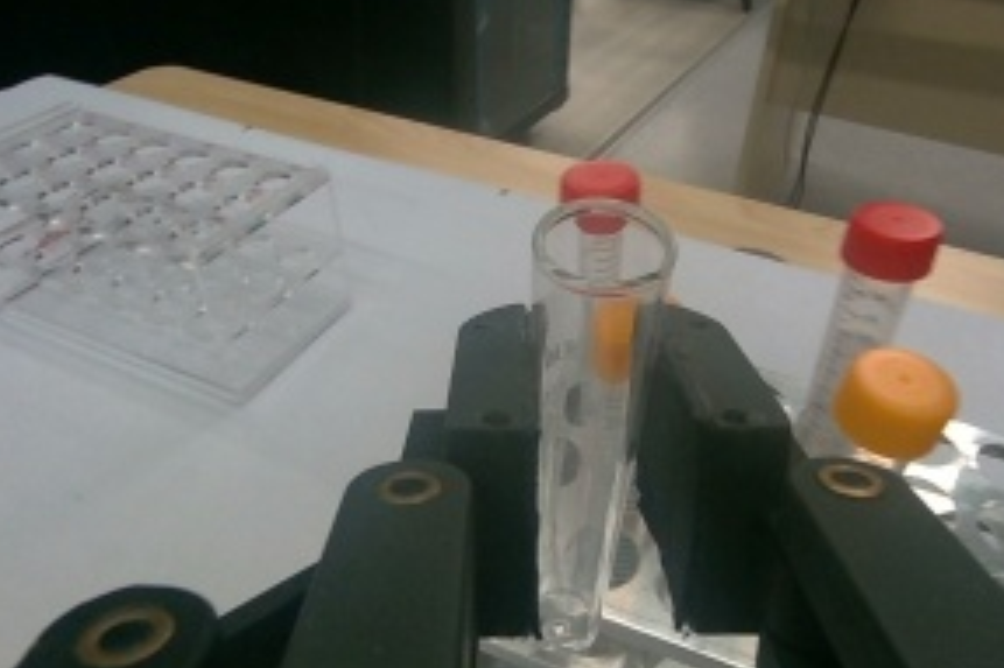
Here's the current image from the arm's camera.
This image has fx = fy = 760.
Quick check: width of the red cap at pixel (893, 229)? approx. 0.8 in
